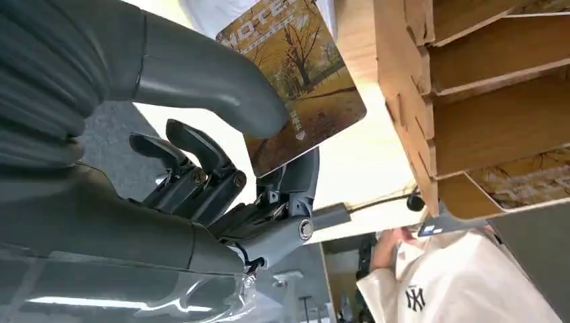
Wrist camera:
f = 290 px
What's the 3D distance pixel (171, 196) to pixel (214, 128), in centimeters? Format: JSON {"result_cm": 17.0}
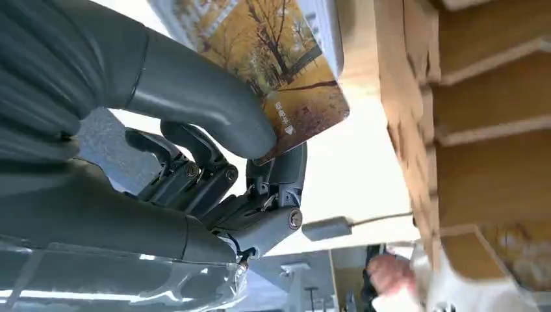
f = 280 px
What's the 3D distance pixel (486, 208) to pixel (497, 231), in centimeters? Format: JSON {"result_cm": 1.2}
